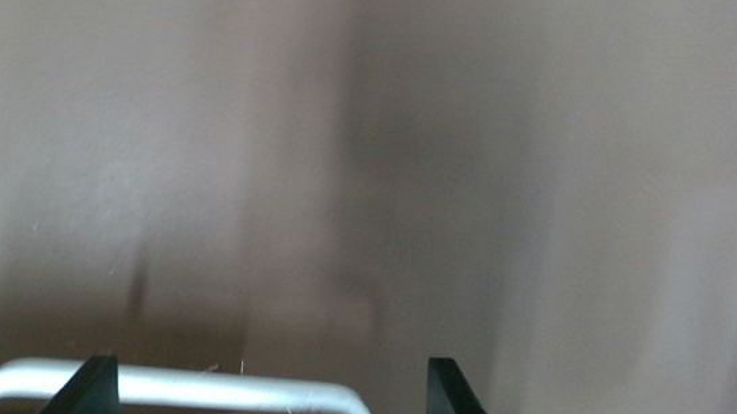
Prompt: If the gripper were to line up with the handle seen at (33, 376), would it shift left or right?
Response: Left

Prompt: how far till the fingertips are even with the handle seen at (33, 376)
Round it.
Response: Roughly 8 cm

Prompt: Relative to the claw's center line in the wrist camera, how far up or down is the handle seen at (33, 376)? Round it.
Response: 4 cm down

